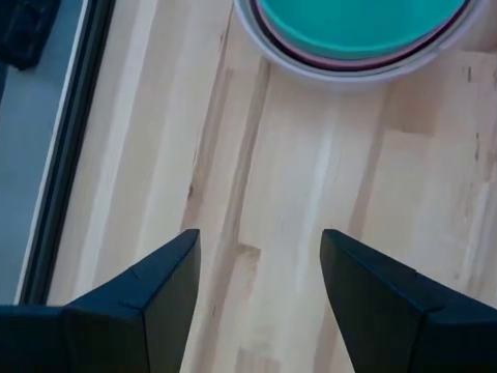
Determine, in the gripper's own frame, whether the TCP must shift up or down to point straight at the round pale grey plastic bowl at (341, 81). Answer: up
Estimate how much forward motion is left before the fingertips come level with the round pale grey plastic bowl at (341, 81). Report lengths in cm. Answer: 15.2 centimeters
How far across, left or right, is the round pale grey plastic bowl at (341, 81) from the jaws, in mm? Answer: 69 millimeters to the right
